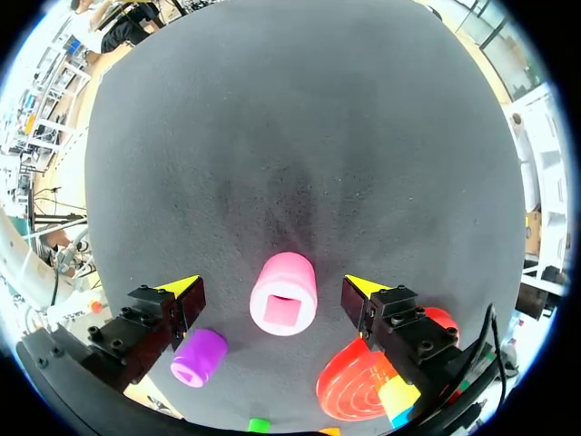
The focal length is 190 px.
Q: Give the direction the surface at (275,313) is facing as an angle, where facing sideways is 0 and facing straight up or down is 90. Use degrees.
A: 74
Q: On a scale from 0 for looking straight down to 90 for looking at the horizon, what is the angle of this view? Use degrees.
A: 4
